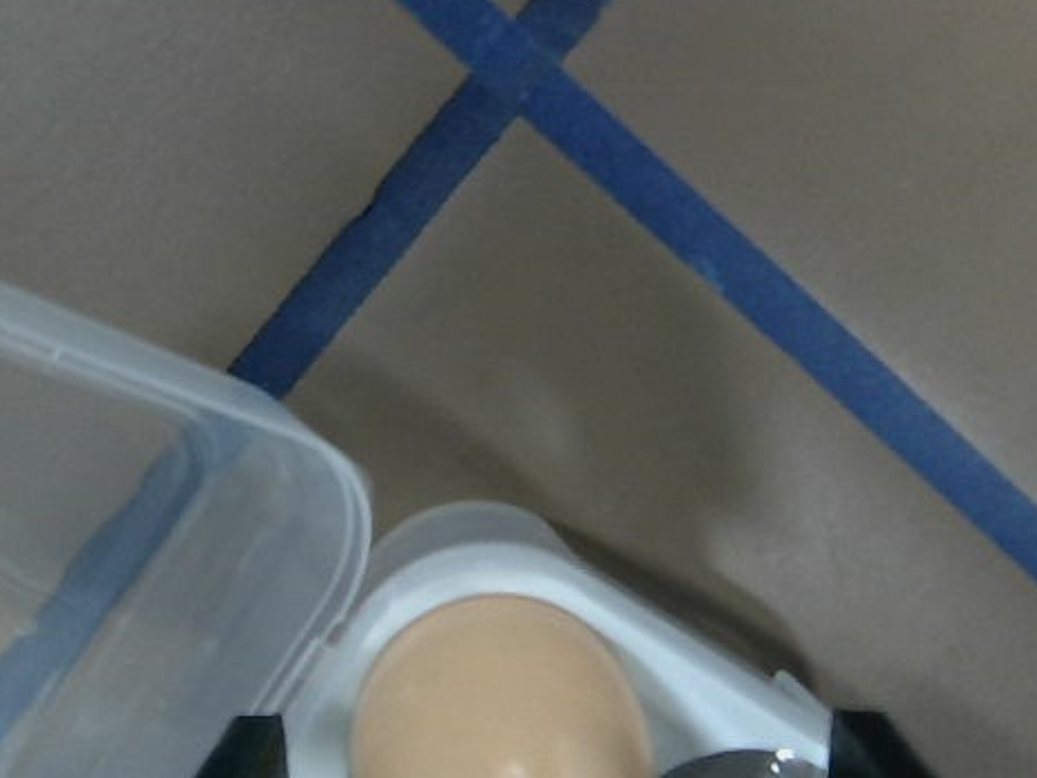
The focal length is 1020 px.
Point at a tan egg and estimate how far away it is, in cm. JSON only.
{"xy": [501, 748], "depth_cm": 13.0}
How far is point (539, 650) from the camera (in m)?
0.14
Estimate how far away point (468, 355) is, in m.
0.17
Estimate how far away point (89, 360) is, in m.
0.17
